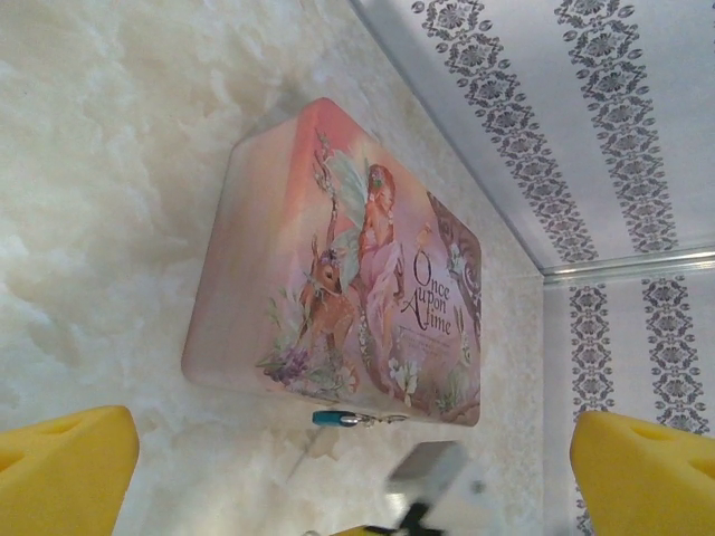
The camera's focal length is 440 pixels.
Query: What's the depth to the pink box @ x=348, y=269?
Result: Its depth is about 26.3 centimeters.
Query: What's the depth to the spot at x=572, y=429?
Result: Its depth is about 82.6 centimeters.
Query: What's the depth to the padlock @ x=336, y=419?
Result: Its depth is about 32.1 centimeters.
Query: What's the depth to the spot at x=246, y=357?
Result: Its depth is about 22.2 centimeters.
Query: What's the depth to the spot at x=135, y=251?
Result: Its depth is about 25.1 centimeters.
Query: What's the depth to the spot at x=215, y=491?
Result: Its depth is about 26.9 centimeters.
